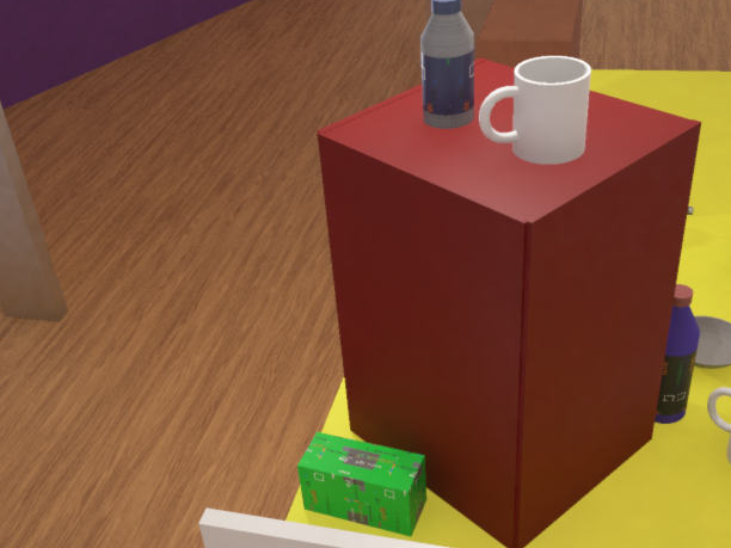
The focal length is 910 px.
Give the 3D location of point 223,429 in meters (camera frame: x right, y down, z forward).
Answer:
(-0.368, 0.404, 2.331)

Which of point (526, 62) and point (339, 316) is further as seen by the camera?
point (339, 316)

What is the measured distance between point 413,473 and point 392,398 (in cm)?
9.7

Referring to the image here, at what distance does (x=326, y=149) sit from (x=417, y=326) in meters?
0.21

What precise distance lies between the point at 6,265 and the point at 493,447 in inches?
83.69

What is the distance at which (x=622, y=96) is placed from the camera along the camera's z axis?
80.14 inches

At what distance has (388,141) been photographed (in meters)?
0.94

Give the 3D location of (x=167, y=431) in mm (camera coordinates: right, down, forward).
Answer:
(-517, 413, 2338)

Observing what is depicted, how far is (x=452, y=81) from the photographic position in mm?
926

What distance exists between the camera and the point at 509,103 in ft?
3.27

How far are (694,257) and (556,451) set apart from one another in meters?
0.64

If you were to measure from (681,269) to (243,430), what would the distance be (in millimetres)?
1252

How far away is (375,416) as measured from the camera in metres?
1.14

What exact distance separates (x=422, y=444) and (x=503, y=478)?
132 mm

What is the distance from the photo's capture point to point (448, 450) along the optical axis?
41.07 inches

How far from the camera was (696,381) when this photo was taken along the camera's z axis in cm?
125.2

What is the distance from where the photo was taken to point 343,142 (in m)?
0.95

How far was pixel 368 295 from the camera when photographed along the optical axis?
40.61 inches

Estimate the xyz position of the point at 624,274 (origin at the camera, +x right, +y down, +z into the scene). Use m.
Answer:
(0.264, 0.000, 0.937)
